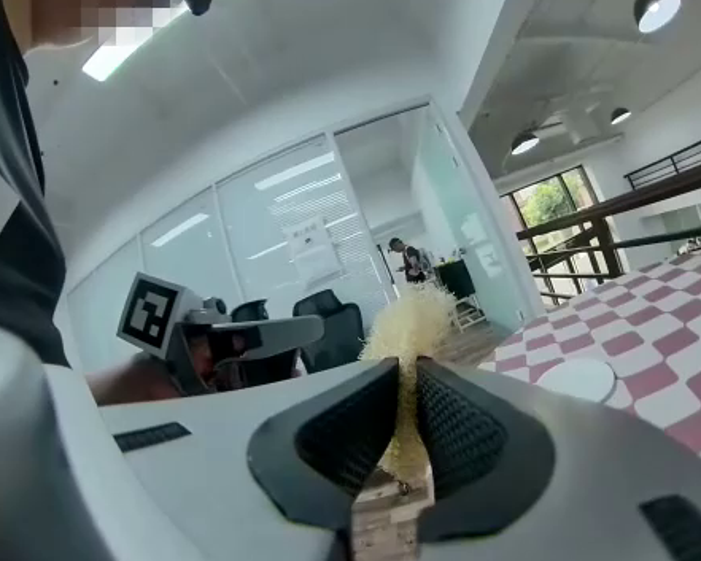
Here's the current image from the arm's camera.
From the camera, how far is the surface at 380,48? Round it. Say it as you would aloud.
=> One hundred fifty-seven centimetres
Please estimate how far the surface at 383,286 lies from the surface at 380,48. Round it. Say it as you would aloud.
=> Two hundred fifteen centimetres
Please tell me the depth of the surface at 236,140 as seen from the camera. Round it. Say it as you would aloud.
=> One hundred eighty-seven centimetres
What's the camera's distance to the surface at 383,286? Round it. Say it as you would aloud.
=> One hundred seventy centimetres
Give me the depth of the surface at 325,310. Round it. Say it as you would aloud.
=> One hundred sixty centimetres
